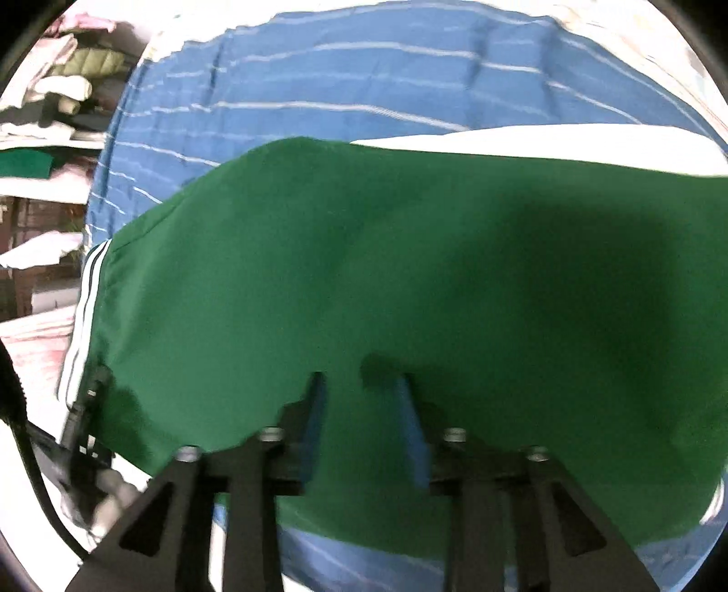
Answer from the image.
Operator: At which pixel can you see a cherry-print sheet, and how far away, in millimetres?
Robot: I don't see a cherry-print sheet.
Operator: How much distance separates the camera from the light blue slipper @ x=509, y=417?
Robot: I can't find the light blue slipper in this picture.
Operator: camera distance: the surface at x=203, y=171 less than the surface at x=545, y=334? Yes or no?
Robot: no
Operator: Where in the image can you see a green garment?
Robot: x=409, y=273
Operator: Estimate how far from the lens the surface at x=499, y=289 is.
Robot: 123 mm
